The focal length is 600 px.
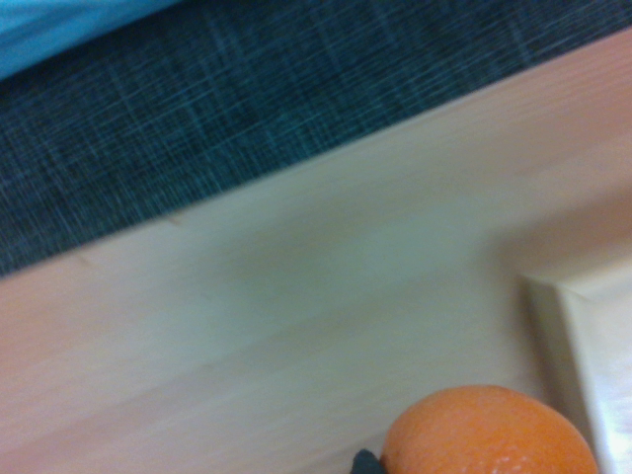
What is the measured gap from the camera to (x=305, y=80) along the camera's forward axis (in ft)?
2.213

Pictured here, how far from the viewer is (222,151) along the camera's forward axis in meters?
0.689

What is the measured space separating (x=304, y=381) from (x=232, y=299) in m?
0.042

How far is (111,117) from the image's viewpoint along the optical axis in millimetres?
682

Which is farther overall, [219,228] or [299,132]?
[299,132]

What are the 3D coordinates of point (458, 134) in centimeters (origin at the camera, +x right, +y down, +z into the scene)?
(5.3, -3.6, 22.4)

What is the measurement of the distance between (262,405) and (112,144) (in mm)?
527

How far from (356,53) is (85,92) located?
1.011 ft

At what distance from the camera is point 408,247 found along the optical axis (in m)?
0.231

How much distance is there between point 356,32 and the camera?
670mm

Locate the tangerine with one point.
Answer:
(489, 433)

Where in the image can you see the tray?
[583, 317]

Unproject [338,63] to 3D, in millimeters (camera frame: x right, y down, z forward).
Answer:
(24, -188, 673)

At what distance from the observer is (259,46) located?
670 mm

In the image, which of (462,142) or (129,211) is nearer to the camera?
(462,142)

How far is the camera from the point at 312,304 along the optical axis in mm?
231

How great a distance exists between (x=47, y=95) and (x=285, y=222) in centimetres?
55.8

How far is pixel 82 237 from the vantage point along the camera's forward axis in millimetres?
690
